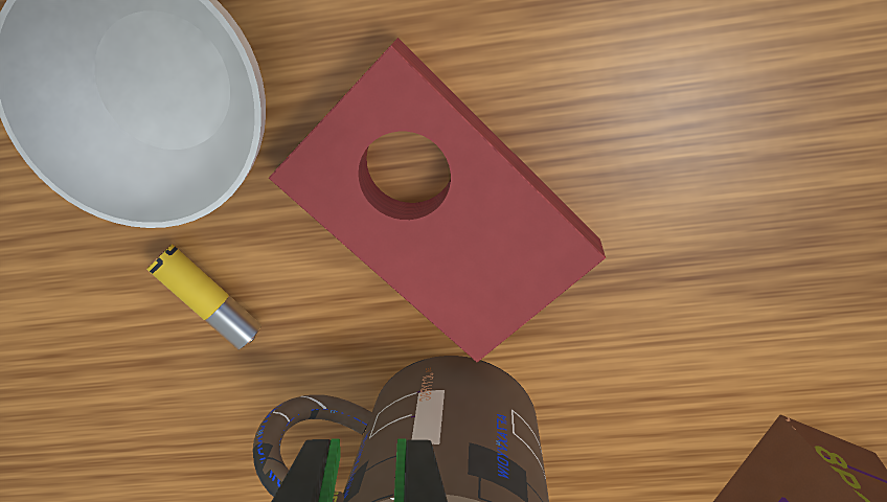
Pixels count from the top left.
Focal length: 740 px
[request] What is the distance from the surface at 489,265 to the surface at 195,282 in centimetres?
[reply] 12.0 centimetres.
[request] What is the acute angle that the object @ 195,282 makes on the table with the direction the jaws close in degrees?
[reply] 46 deg.
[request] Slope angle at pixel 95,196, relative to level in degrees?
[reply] 77 deg.
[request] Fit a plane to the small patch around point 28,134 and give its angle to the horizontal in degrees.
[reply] 80 deg.
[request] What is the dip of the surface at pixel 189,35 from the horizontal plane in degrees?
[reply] 0 deg.
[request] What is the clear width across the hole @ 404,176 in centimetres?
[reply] 3.4 centimetres.
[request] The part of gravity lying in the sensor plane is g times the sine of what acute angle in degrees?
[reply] 25 deg.
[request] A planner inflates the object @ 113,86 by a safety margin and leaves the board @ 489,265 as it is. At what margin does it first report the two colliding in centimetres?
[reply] 0.8 centimetres.
